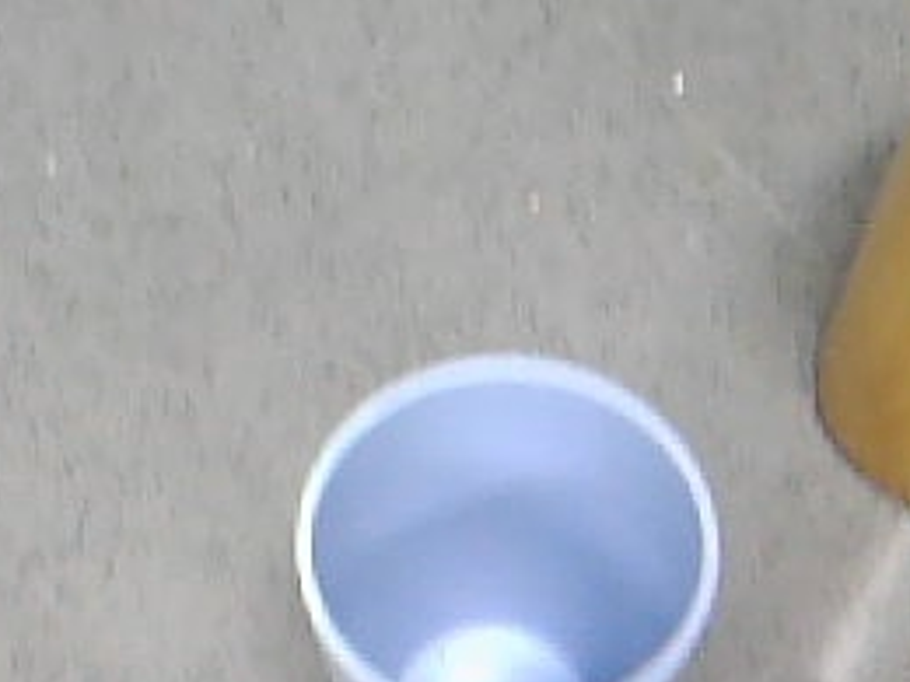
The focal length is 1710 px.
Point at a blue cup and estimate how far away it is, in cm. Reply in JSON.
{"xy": [505, 519], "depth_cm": 37.4}
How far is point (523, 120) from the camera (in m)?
0.49
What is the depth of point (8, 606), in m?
0.43
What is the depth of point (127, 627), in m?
0.42
